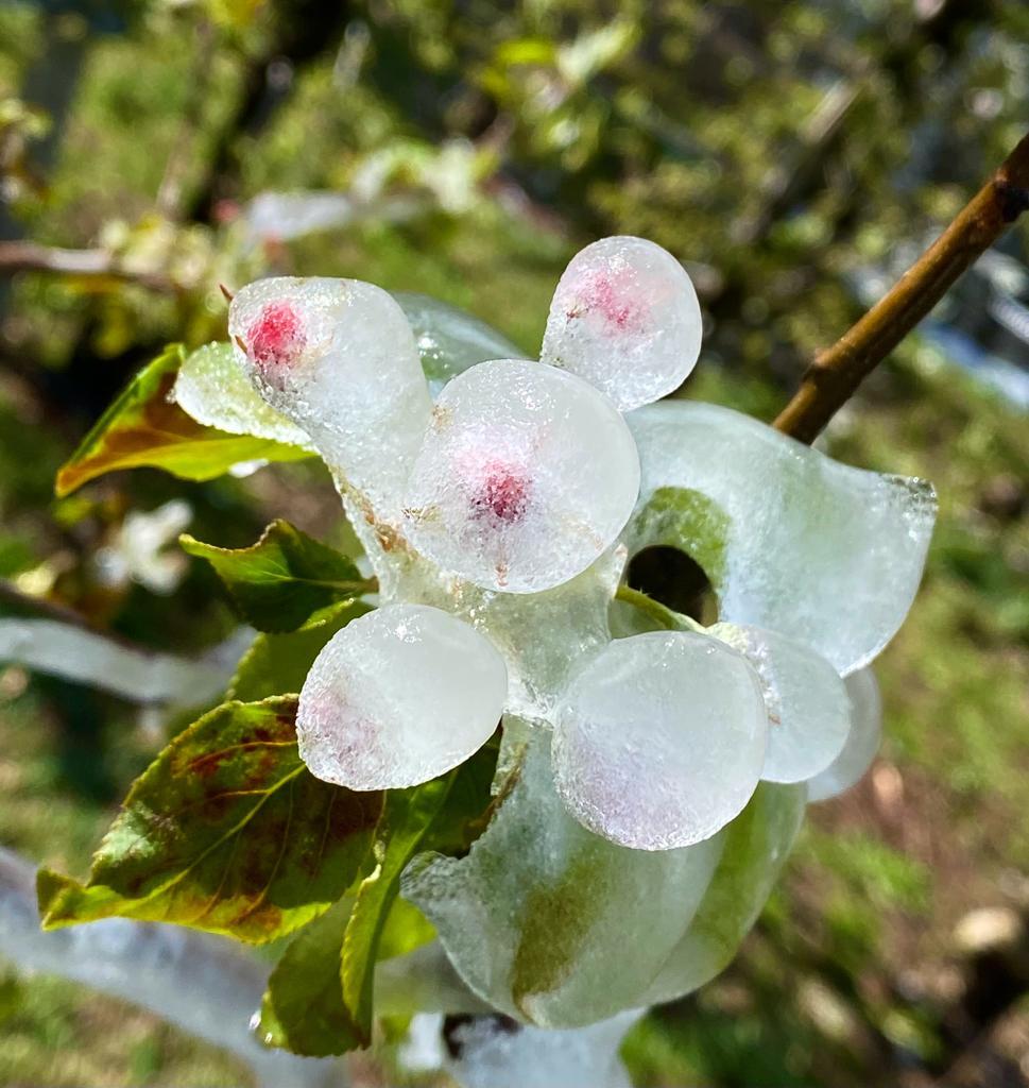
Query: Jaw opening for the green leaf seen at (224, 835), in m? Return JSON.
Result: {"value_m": 0.021}
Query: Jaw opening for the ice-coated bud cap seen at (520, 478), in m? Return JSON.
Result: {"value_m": 0.019}
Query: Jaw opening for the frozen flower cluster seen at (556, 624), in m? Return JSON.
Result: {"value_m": 0.060}
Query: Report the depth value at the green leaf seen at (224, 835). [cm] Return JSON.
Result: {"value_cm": 15.9}
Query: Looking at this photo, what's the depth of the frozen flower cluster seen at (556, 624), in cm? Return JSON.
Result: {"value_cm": 15.0}
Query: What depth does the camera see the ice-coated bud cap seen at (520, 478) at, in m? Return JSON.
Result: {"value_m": 0.134}
